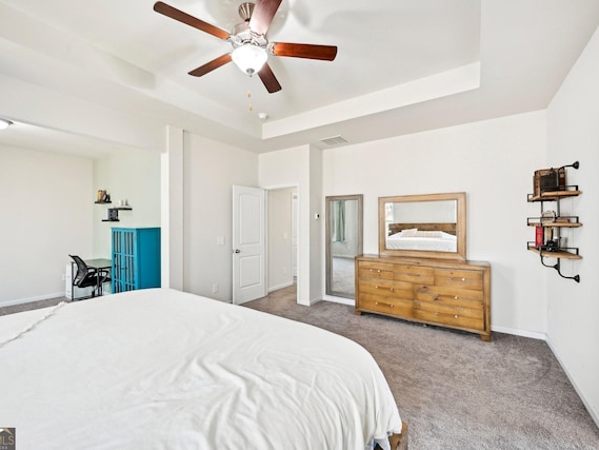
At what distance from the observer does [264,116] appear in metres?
3.75

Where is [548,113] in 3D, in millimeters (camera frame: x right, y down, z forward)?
(2668, -1200, 3107)

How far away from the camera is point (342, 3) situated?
1897 millimetres

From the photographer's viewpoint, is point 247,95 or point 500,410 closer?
point 500,410

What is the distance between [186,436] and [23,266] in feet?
18.8

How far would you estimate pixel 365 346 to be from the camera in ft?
9.92

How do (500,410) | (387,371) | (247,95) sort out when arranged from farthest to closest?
(247,95), (387,371), (500,410)

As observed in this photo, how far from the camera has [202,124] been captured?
3.45 meters

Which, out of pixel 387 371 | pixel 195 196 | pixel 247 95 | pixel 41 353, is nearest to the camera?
pixel 41 353

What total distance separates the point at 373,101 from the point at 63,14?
9.28 feet

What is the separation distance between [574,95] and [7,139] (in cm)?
694

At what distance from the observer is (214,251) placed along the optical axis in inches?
165

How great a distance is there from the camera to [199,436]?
0.76m

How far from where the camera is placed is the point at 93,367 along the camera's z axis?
1112 mm

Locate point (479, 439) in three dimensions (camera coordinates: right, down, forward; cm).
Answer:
(111, 133, 177)

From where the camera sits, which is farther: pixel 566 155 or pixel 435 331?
pixel 435 331

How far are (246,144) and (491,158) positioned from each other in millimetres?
3356

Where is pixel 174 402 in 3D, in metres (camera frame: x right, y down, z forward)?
(-0.42, 0.59, 0.90)

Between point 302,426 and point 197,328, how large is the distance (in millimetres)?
934

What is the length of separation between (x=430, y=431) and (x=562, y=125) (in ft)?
9.41

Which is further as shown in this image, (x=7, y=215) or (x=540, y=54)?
(x=7, y=215)

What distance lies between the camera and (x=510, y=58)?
2.22 m

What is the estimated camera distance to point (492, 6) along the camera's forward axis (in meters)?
1.69
